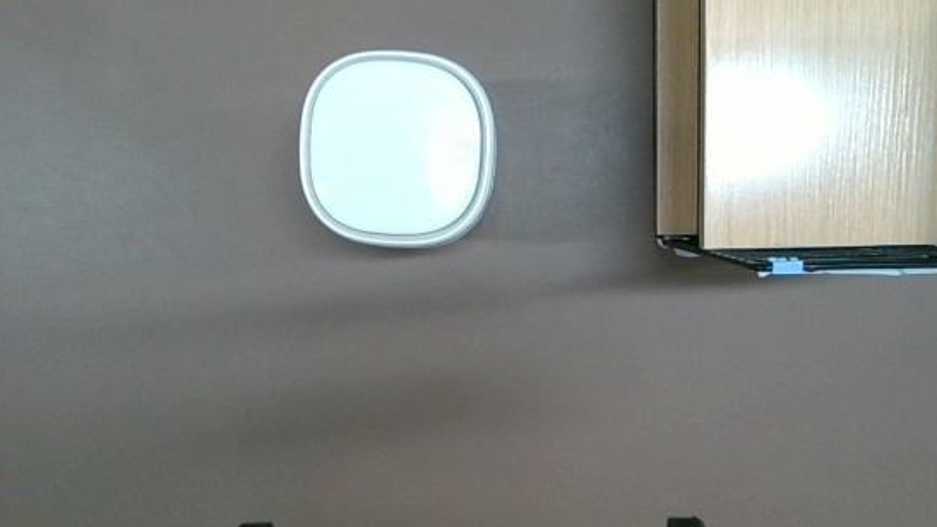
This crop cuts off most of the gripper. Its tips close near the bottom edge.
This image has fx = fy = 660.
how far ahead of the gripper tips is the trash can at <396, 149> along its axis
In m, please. 0.303 m.
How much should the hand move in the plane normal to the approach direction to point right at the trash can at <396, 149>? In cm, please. 7.4 cm to the left / 10.8 cm up.
